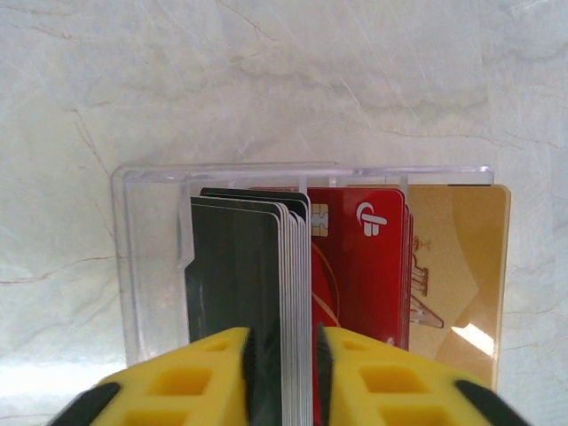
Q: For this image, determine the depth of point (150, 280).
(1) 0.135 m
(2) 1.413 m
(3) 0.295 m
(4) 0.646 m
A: 1
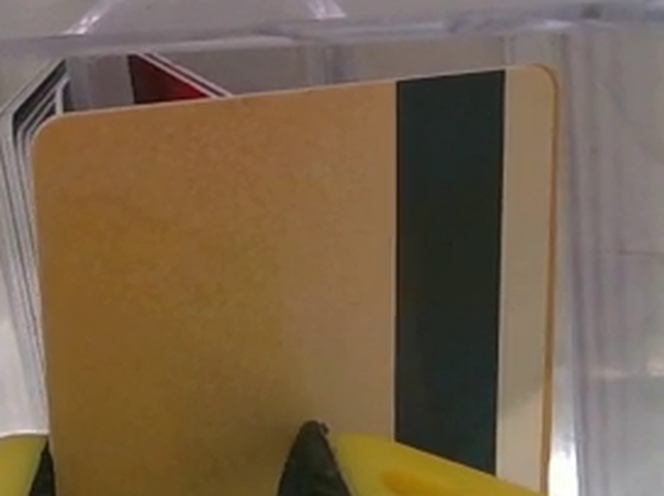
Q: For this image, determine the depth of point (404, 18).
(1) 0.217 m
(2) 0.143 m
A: 2
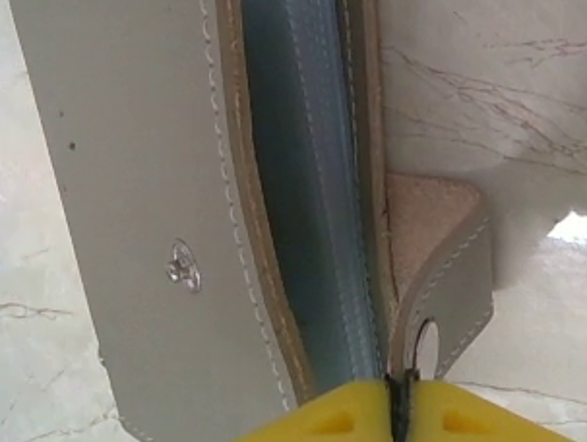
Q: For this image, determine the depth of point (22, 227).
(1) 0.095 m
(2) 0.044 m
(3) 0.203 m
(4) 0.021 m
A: 3
